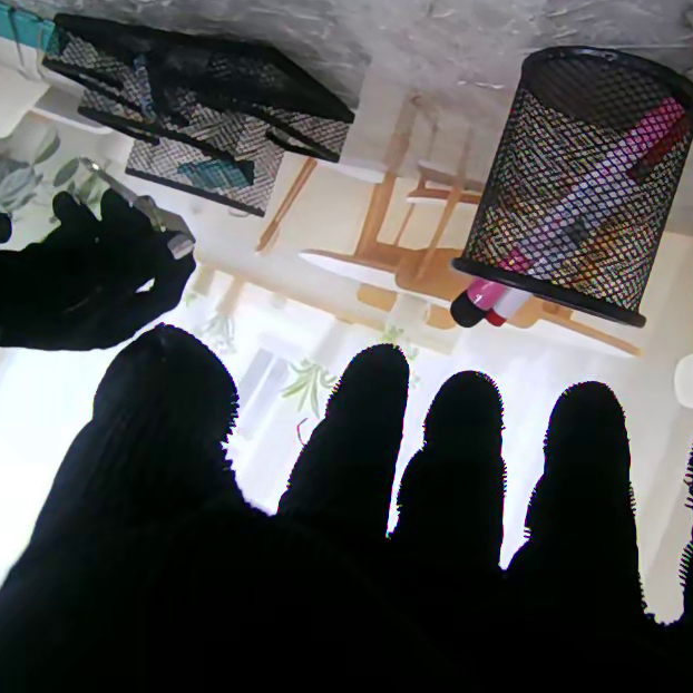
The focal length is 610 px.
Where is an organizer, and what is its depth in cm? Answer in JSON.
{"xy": [197, 110], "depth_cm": 42.6}
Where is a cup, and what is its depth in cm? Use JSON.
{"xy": [577, 185], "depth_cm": 25.3}
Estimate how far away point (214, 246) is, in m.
0.818
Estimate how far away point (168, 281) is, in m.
0.427
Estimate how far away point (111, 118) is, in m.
0.441
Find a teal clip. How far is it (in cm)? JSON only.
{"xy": [18, 25], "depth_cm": 47.6}
